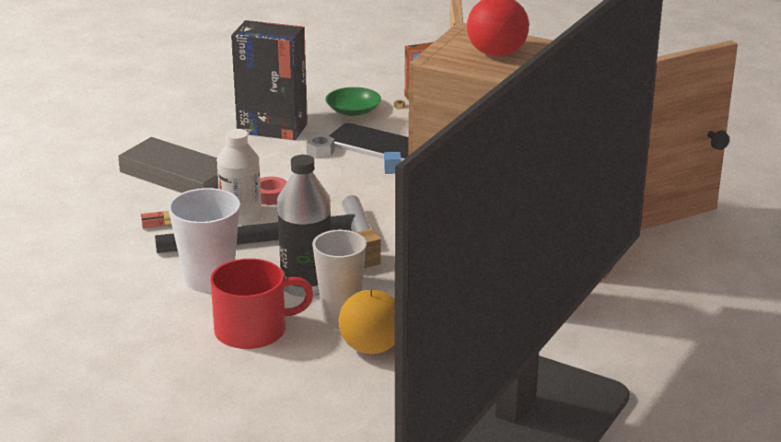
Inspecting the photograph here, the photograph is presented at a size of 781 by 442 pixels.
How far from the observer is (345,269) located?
1804 millimetres

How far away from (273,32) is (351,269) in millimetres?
573

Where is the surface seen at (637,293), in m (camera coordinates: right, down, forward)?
(0.322, 0.094, 1.920)

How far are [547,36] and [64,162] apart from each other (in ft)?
3.02

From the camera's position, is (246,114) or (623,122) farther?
(246,114)

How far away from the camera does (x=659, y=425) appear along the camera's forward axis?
167.9cm

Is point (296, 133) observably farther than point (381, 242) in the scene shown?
Yes

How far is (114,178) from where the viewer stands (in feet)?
7.20

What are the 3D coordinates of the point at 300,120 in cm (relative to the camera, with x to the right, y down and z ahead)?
(-14.1, -15.8, 231.1)

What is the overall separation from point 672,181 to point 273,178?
1.881 feet

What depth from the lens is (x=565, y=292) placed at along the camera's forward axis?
166.8cm

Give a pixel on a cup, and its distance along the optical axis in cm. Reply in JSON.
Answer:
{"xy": [202, 237], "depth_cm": 186.7}

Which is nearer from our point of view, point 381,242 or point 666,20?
point 381,242

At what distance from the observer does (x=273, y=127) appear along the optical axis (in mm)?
2299

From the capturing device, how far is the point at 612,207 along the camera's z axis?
5.708 feet

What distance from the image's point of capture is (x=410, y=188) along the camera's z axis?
49.22 inches

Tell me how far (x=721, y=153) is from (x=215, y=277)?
0.74 metres

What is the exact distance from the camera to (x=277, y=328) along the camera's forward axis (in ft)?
5.97
